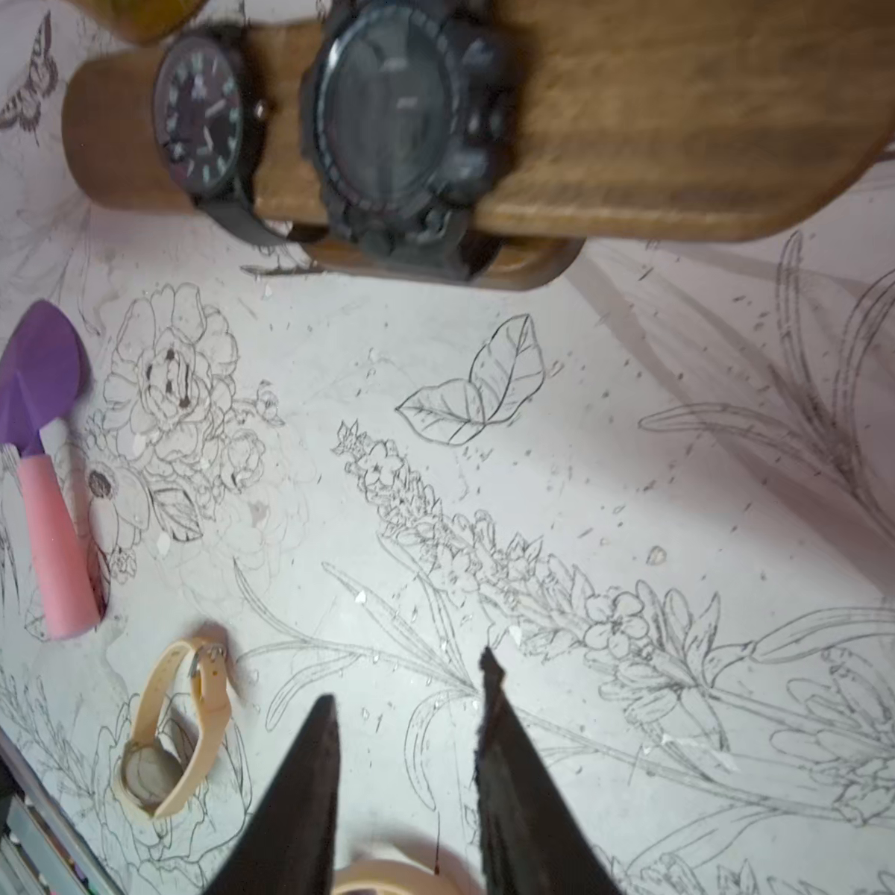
From the camera's view, does the purple-bladed trowel @ (39, 380) add to the count of things on the gripper's left side?
yes

In a camera coordinate system whose z axis points into the scene, would the purple-bladed trowel @ (39, 380) sit at a higher z than the watch @ (412, 79)?
yes

To push the purple-bladed trowel @ (39, 380) closer to the watch @ (412, 79), which way in the camera image should the gripper shove it, right or left?
right

